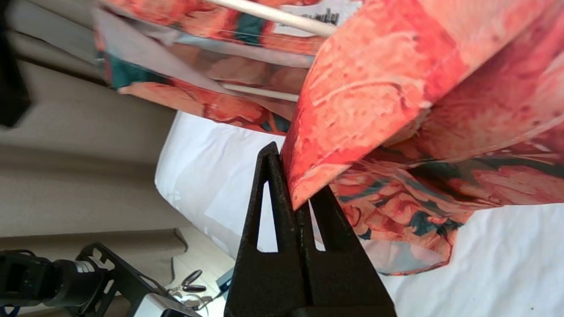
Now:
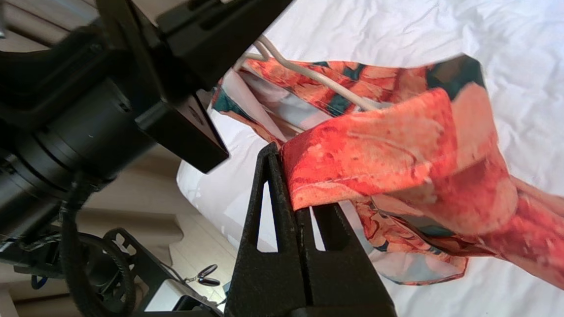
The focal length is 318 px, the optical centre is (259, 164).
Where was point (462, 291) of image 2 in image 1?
[448, 278]
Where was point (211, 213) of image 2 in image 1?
[193, 215]
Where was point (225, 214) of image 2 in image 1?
[206, 215]
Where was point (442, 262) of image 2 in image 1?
[427, 249]
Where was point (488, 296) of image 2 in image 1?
[475, 281]
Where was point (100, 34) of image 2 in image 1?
out of view
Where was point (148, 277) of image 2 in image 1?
[128, 293]
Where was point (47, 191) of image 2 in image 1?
out of view
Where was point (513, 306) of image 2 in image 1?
[500, 289]
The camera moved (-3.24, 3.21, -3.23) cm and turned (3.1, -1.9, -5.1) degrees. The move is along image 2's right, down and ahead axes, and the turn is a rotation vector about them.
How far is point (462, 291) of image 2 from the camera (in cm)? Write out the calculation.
Same point in image 1: (448, 278)
Lens distortion: small
Corrected for the turn = (448, 278) rotated by (-3.1, 1.9, 5.1) degrees = (455, 318)
Shift in y = 318 - 291 = 27 px
Pixels from centre = 318 - 164 = 154 px
Depth = (focal length * move down - pixels from centre * move ahead) / shift = (318 * 3.21 - 154 * (-3.23)) / 27 = (1020.78 - (-497.42)) / 27 = 1518.2 / 27 = 56.2 cm
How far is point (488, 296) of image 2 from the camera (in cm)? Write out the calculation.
Same point in image 1: (475, 281)
Lens distortion: small
Corrected for the turn = (475, 281) rotated by (-3.1, 1.9, 5.1) degrees = (483, 324)
Shift in y = 324 - 296 = 28 px
Pixels from centre = 324 - 164 = 160 px
Depth = (focal length * move down - pixels from centre * move ahead) / shift = (318 * 3.21 - 160 * (-3.23)) / 28 = (1020.78 - (-516.8)) / 28 = 1537.58 / 28 = 54.9 cm
